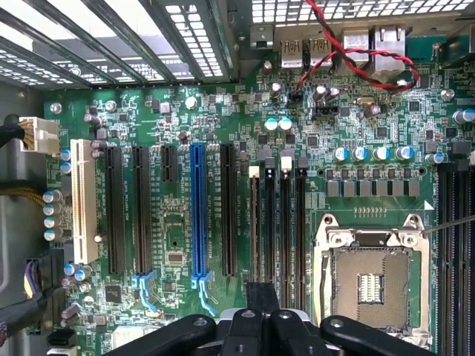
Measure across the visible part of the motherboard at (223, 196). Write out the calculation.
Actual size ≈ 27.2 cm
Opposite edges: (57, 199), (451, 193)
Size in pixels = √((451 − 57)² + (199 − 193)²) = 394 px
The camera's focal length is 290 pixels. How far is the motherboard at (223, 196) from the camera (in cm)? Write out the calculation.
Distance from the camera = focal length × actual size / size in pixels = 290 × 27.2 / 394 = 20.0 cm
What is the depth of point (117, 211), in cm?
20.6
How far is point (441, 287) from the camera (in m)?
0.194
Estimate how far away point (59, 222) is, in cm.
21.2
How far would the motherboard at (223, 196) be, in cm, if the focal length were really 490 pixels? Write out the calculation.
Distance from the camera = focal length × actual size / size in pixels = 490 × 27.2 / 394 = 33.8 cm
